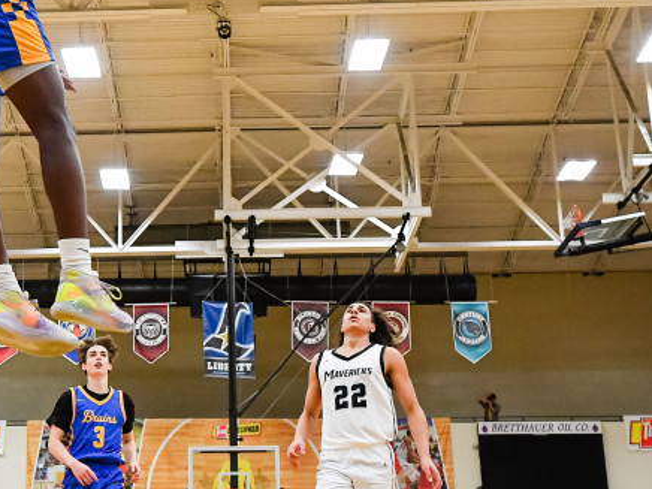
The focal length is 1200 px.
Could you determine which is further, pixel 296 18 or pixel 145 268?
pixel 145 268

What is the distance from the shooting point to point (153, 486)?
23.5 meters

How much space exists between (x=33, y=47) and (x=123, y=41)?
15250mm

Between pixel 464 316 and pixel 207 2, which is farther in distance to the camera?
pixel 464 316

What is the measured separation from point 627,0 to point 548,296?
15105 mm

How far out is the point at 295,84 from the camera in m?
20.2

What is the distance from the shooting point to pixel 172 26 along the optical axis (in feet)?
60.4

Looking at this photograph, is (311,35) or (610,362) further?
(610,362)

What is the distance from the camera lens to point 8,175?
76.1 ft

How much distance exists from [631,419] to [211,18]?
12.5 meters

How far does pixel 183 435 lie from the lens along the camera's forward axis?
23766 mm

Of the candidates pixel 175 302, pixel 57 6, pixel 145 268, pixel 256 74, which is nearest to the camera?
pixel 57 6

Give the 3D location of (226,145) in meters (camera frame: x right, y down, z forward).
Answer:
(-1.56, -1.54, 18.65)

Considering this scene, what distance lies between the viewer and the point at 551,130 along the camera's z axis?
22563mm

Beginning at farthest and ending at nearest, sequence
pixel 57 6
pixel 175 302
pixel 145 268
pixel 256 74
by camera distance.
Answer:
pixel 145 268 → pixel 175 302 → pixel 256 74 → pixel 57 6

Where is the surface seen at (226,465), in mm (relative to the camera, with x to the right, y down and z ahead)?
(-1979, 4308, 23709)

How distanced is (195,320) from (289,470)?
19.3 feet

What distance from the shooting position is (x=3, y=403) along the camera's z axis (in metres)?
27.4

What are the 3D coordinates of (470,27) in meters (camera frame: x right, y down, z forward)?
(2.19, -3.36, 18.90)

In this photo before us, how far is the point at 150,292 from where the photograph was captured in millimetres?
23803

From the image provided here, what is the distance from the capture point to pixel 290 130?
2247cm

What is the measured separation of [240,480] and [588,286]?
10.6m

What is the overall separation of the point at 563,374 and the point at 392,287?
19.9 feet
